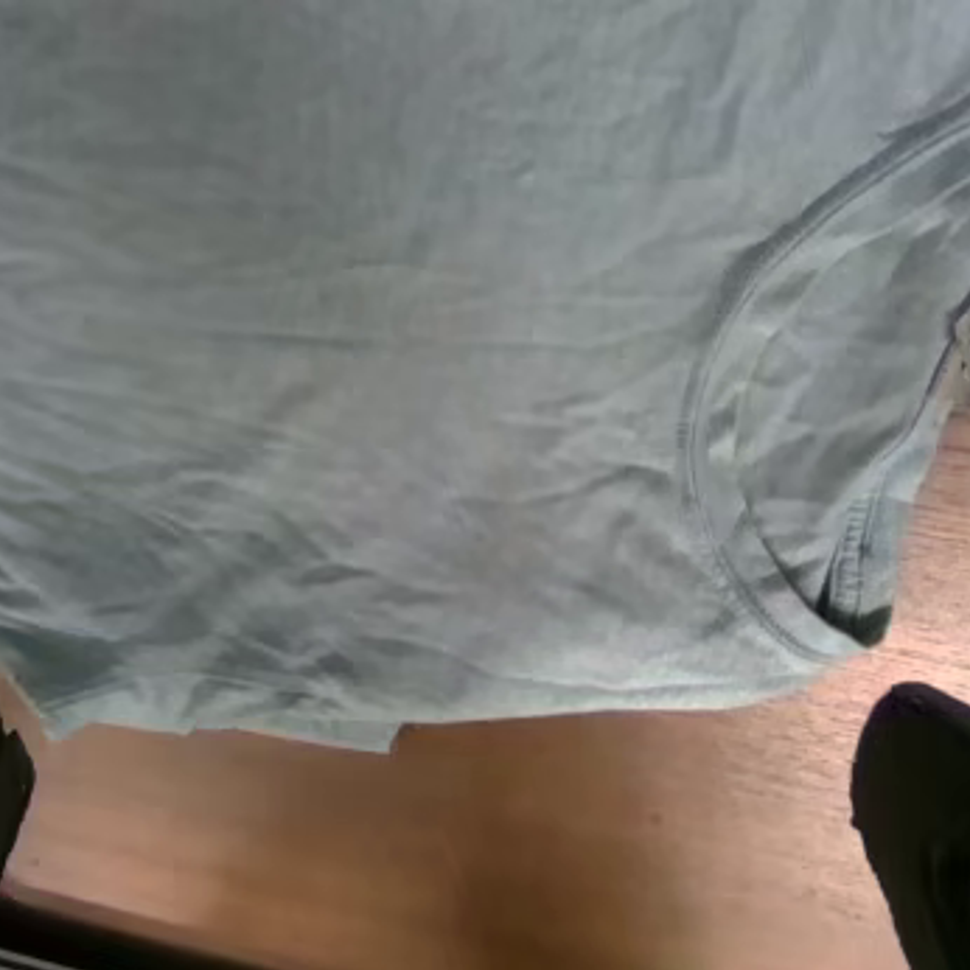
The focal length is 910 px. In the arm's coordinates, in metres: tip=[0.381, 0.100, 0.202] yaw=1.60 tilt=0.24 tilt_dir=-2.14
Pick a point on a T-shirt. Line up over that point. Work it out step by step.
T-shirt: pixel (360, 349)
Where the gripper would land: (570, 420)
Offset right in the image ≈ -0.070 m
Offset up in the image ≈ 0.021 m
Image right, in the arm's axes = (cos(yaw), sin(yaw)) = (cos(1.60), sin(1.60)) = (-0.029, 1.000)
Image up, in the arm's axes = (-sin(yaw), cos(yaw)) = (-1.000, -0.029)
Move = offset right × image right + offset up × image up = -0.070 × (-0.029, 1.000) + 0.021 × (-1.000, -0.029) = (-0.019, -0.071) m
New position = tip + move = (0.381, 0.100) + (-0.019, -0.071) = (0.362, 0.029) m
Distance to move = √((-0.019)² + (-0.071)²) = 0.073 m
Lined up before the move (within 0.02 m)? 0.073 ≥ 0.02, so no
